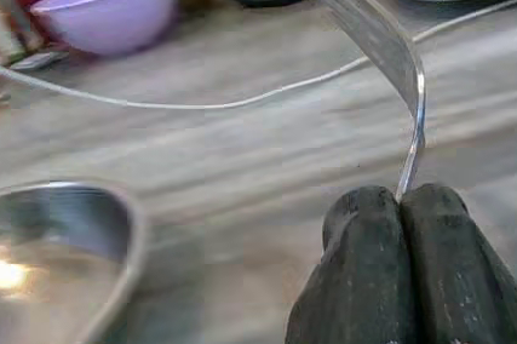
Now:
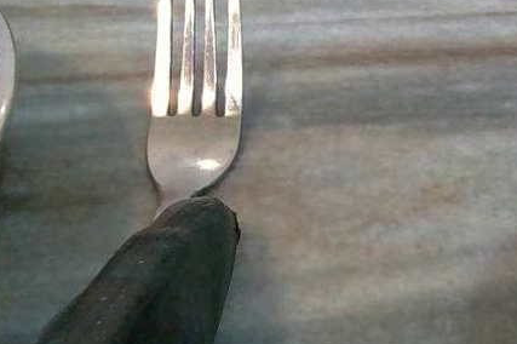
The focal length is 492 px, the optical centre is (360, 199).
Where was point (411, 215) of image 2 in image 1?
hidden
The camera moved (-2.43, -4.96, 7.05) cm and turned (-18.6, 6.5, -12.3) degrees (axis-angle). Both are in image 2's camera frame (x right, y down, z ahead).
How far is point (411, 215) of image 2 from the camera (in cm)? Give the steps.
Same point in image 1: hidden, so can't triangulate
Depth by eye ≈ 10.4 cm
